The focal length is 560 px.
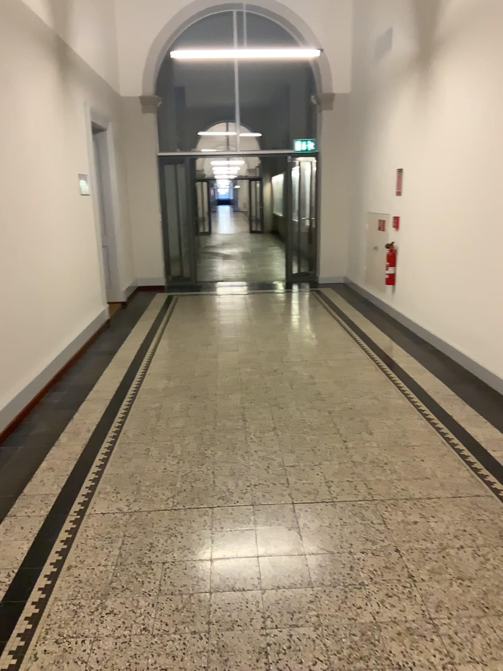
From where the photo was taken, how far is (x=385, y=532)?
2.52 metres

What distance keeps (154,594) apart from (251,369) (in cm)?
279

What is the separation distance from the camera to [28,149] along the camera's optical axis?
14.1 ft

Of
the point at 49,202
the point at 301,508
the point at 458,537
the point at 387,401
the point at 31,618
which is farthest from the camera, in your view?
the point at 49,202

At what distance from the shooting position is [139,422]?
3.81 metres

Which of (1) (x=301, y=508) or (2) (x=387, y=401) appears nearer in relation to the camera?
(1) (x=301, y=508)

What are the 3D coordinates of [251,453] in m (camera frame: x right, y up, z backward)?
(0.01, -0.74, -3.32)

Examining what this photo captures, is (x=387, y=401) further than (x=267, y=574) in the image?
Yes

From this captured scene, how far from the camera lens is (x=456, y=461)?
125 inches

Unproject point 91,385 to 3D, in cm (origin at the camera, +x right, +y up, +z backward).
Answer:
(-128, -46, -452)

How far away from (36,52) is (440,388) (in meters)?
4.18

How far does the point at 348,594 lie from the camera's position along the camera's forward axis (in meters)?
2.13

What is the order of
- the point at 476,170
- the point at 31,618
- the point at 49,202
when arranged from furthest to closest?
the point at 49,202
the point at 476,170
the point at 31,618

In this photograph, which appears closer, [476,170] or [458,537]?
[458,537]

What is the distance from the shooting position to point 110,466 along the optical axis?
3.19 m

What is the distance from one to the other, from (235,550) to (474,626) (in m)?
0.96

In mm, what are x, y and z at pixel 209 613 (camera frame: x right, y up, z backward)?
(-151, -1051, -2059)

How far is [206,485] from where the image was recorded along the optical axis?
2963 mm

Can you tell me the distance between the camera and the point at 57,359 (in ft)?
16.0

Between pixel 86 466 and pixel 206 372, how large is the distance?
1743mm

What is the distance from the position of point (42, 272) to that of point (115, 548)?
2776mm

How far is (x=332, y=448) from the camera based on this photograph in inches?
133

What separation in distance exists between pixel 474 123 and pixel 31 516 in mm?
4189
